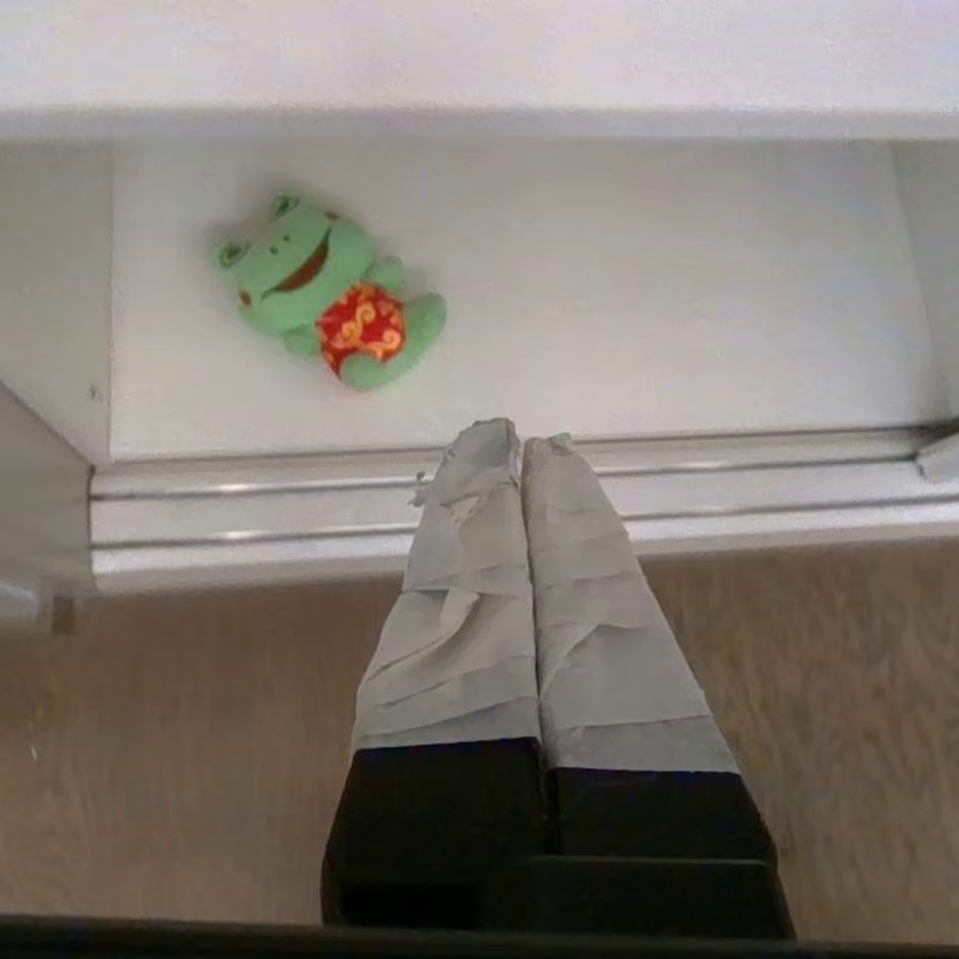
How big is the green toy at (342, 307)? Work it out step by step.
Actual size ≈ 17.0 cm
Edge pixels: (256, 233), (411, 367)
Size in the image = sqrt((411 - 256)^2 + (367 - 233)^2) = 205 px
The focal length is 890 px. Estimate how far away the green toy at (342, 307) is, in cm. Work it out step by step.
Depth = focal length * actual size / size in the image = 890 * 17.0 / 205 = 73.8 cm
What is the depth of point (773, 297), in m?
0.844
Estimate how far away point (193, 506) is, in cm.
75.1
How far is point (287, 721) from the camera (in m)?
0.781
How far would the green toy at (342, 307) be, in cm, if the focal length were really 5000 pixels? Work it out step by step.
Depth = focal length * actual size / size in the image = 5000 * 17.0 / 205 = 414.6 cm
